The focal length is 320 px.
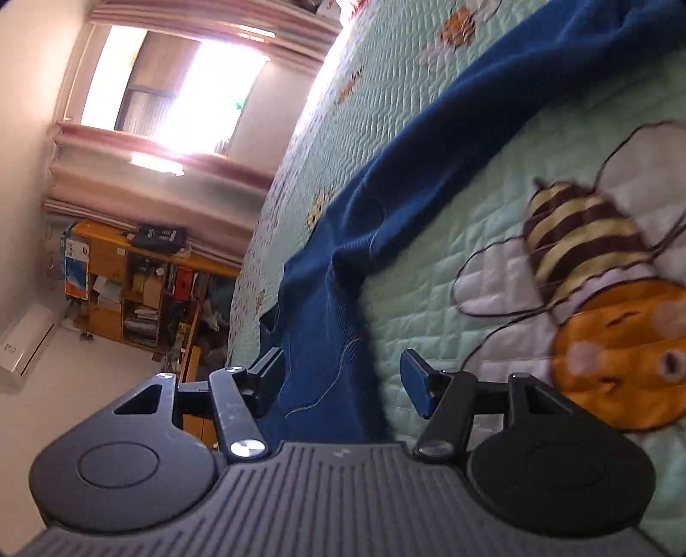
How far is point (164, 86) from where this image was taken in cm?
223.2

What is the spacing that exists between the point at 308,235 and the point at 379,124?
0.202 meters

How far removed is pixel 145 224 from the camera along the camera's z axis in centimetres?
213.5

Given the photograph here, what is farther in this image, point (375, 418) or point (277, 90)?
point (277, 90)

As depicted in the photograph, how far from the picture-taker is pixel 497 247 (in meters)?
0.122

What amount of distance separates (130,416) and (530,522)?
0.283ft

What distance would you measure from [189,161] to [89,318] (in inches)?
63.59

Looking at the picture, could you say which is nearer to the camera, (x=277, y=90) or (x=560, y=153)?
(x=560, y=153)

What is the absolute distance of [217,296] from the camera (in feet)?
7.542

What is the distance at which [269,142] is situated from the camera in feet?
7.131

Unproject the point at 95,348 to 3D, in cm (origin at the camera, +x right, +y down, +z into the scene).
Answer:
(-211.0, 59.3, 207.2)

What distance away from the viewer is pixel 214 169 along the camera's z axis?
2.109m

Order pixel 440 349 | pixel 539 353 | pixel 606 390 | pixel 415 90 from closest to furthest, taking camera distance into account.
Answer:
pixel 606 390
pixel 539 353
pixel 440 349
pixel 415 90

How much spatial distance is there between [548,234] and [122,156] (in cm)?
267.2

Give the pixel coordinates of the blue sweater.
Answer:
(326, 309)

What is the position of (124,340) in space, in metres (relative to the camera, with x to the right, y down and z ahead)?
(-1.909, 0.537, 2.283)

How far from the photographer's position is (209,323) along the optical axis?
2305 millimetres

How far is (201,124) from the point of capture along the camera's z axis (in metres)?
2.126
